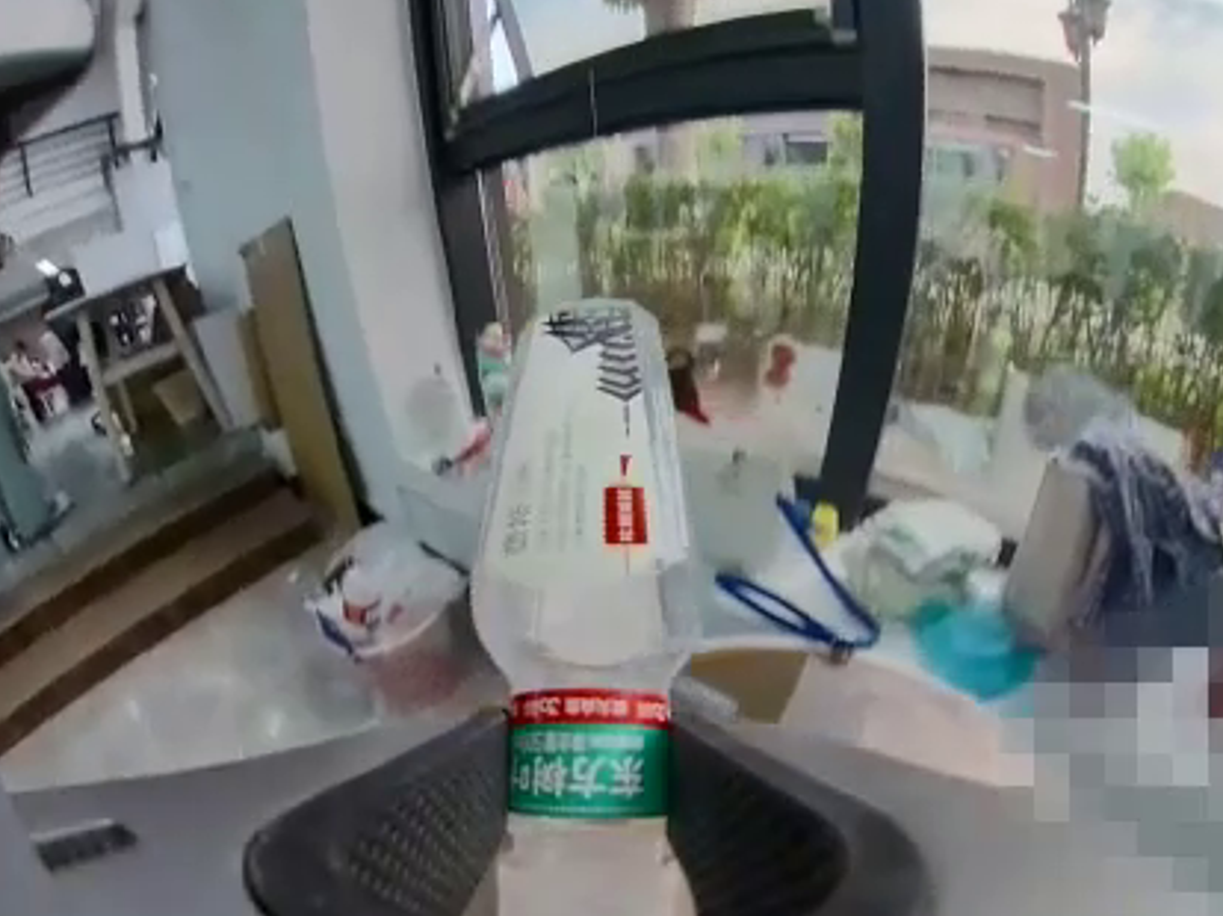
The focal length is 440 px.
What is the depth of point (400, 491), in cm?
112.6
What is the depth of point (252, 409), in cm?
162.7
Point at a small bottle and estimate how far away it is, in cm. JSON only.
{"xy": [583, 598], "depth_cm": 10.8}
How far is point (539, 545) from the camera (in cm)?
11.3
